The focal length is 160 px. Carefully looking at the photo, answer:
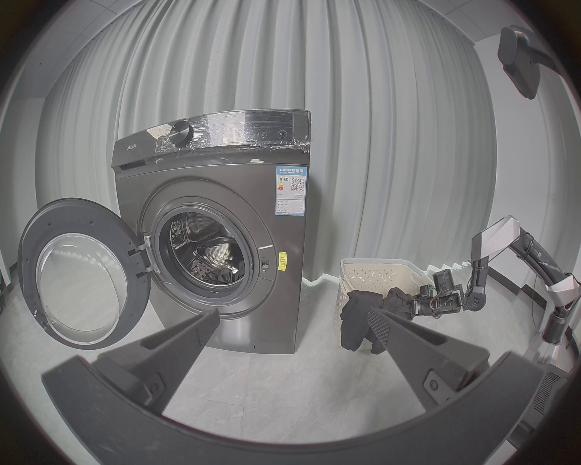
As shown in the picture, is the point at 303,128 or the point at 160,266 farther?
the point at 160,266

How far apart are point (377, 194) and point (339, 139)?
0.42 meters

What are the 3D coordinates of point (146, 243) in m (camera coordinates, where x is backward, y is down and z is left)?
(-0.387, 0.035, 0.456)

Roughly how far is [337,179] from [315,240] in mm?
406

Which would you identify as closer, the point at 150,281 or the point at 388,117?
the point at 150,281

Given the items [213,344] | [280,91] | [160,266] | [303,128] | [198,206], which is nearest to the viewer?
[303,128]

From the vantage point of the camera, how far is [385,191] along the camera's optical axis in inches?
34.34

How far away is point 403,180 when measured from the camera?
2.876 ft

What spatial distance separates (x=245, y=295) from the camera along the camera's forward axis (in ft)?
1.47

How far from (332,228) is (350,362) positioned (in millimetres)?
774

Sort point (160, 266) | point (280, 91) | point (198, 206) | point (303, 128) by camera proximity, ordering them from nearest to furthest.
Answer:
point (303, 128)
point (198, 206)
point (160, 266)
point (280, 91)

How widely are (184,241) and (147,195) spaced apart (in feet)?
1.35

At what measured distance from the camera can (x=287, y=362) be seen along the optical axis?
0.54 meters

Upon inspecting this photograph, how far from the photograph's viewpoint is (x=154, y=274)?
434 mm

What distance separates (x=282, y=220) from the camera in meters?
0.37

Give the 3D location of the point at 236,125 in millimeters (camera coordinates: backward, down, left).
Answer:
(-290, -232, 117)

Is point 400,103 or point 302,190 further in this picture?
point 400,103

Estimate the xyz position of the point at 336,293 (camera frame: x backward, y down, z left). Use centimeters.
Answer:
(-96.4, 40.4, -30.0)

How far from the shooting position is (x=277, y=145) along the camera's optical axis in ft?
0.99

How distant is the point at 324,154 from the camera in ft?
2.59

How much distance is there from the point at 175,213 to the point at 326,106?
0.88 metres

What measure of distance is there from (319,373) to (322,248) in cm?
70.1

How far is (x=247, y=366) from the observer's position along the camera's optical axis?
1.663ft
